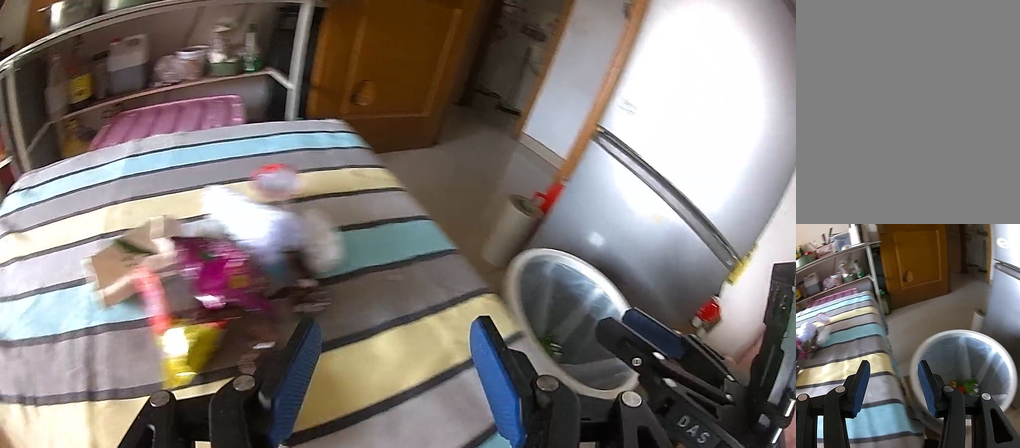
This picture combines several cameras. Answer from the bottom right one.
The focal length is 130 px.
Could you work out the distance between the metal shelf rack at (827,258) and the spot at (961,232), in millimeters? 2559 mm.
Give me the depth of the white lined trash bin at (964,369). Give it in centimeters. 37.4 cm.
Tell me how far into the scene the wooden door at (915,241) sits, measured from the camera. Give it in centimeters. 104.1 cm.
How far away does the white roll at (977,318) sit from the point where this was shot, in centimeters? 77.9 cm.
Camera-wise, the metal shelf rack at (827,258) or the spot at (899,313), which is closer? The metal shelf rack at (827,258).
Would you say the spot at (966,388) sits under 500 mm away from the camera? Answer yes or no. Yes.
